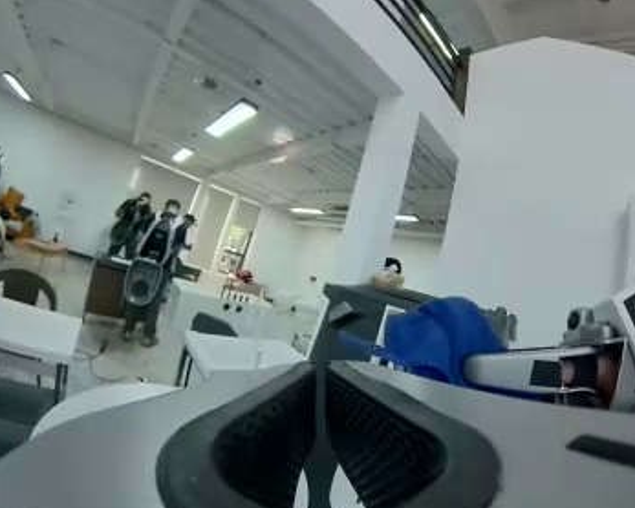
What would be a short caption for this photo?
Gripper's view of a bright white workspace
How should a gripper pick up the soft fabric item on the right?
Pinch a loose fold and lift gently
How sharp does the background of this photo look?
The background looks soft and somewhat blurry, with little fine detail.
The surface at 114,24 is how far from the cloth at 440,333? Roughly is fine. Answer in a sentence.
I get 11 ft.
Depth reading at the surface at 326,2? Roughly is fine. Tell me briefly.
Around 4 ft.
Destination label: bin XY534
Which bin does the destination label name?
The label names bin XY534.
